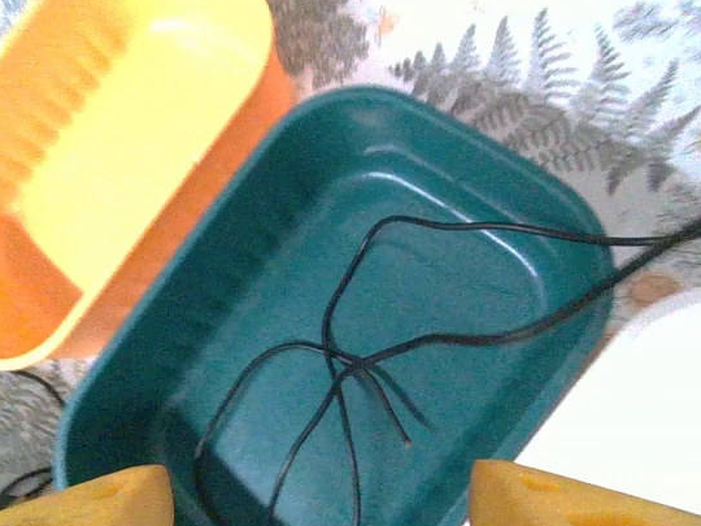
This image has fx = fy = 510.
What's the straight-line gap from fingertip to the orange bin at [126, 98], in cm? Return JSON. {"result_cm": 32.8}
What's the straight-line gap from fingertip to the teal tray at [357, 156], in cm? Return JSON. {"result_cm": 21.4}
